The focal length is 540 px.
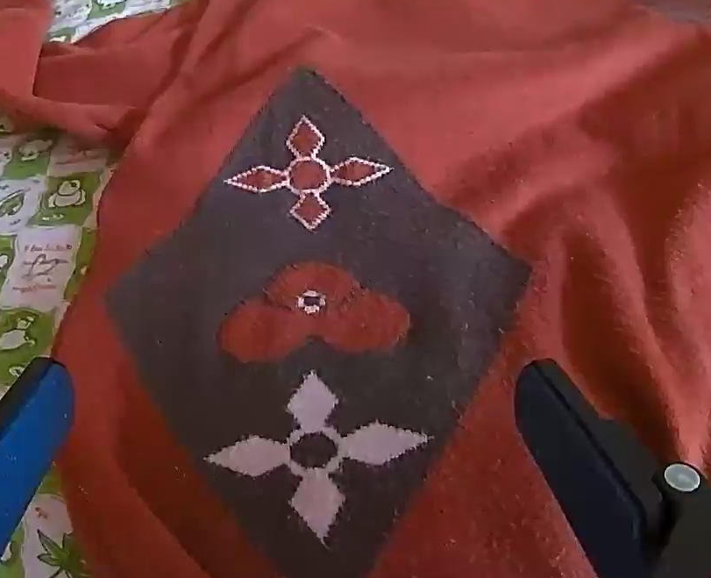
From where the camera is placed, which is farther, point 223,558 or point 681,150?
point 681,150

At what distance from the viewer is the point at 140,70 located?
12.10 inches

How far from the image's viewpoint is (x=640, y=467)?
0.079 m

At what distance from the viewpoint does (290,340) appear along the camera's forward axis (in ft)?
0.649

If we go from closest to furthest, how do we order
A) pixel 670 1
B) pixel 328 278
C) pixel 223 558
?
pixel 223 558, pixel 328 278, pixel 670 1

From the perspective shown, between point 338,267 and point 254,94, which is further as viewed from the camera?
point 254,94

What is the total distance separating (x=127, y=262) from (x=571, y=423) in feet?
0.623

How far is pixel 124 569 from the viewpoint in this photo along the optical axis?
0.151 metres

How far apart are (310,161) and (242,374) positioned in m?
0.105

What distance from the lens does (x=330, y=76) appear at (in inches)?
10.07

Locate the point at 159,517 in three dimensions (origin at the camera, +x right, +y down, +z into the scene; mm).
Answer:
(-63, 80, 164)

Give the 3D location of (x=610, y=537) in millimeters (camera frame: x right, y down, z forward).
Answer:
(42, 42, 75)

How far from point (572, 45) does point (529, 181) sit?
0.111 meters

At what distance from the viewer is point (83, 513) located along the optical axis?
0.530ft

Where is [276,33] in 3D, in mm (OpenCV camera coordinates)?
(-46, -154, 300)

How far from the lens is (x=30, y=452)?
87mm

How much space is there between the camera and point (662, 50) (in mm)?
274

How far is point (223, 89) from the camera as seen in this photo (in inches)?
10.43

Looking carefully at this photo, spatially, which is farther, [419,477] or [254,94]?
[254,94]

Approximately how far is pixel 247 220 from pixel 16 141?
198 mm

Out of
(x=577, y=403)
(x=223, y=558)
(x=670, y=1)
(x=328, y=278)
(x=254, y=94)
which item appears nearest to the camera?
(x=577, y=403)

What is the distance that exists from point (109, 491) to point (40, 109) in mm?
217

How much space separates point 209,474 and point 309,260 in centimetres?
9.4
